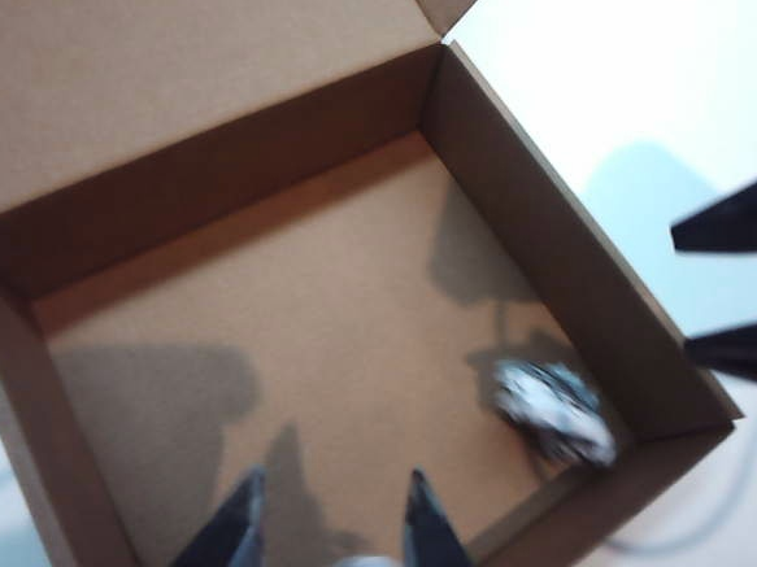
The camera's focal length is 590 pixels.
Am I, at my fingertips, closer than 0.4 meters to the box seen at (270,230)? Yep.
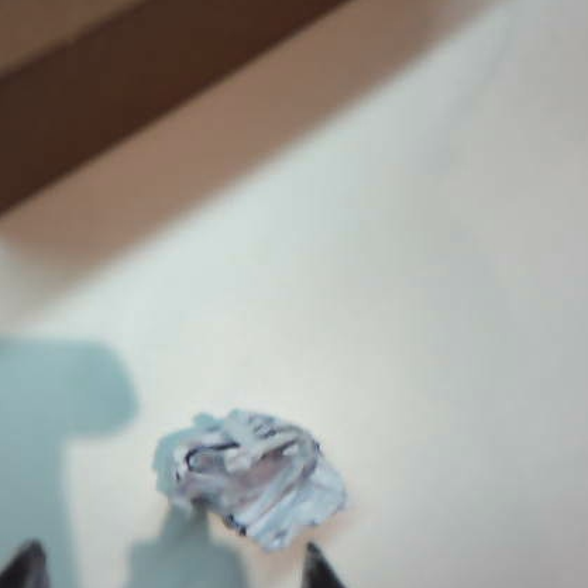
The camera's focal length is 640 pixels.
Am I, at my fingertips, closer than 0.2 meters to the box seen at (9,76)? Yep.
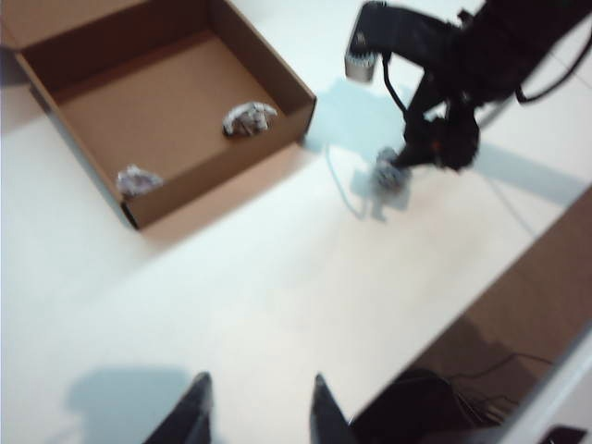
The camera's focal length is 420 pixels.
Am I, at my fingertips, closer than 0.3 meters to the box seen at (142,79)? Nope.
